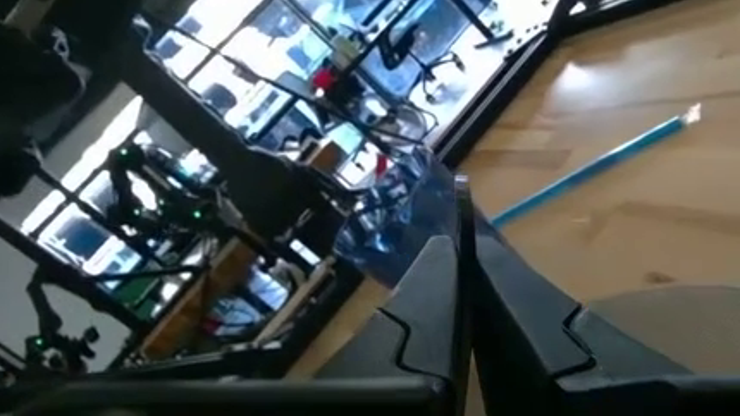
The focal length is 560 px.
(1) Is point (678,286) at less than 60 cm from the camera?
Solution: Yes.
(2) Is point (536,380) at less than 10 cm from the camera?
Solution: Yes.
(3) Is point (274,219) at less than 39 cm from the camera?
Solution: No.
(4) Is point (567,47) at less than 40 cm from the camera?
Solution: No.
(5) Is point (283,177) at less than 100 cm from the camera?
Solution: Yes.
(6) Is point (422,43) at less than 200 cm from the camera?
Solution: No.
